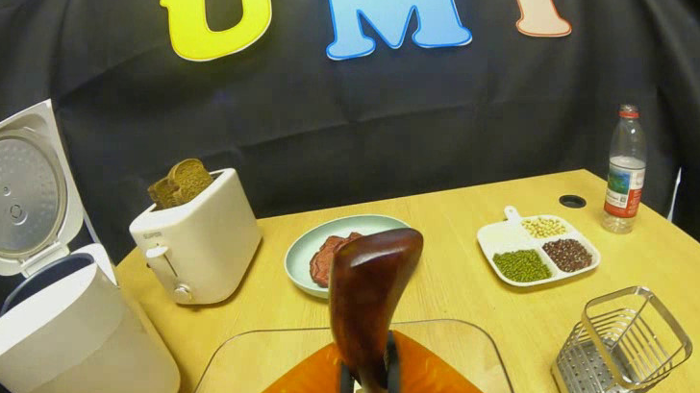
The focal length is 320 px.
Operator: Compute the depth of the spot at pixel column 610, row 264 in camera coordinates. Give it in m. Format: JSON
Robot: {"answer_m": 0.299}
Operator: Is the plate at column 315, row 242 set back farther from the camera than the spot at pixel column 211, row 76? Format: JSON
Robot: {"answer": false}
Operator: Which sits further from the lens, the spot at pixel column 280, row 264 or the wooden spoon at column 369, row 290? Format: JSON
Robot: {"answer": "spot at pixel column 280, row 264"}
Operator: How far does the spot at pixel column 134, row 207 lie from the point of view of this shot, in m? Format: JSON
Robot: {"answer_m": 0.766}
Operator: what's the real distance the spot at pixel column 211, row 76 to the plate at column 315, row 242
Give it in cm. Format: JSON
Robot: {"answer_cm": 53.7}
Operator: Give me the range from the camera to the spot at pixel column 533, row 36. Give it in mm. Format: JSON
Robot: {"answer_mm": 567}
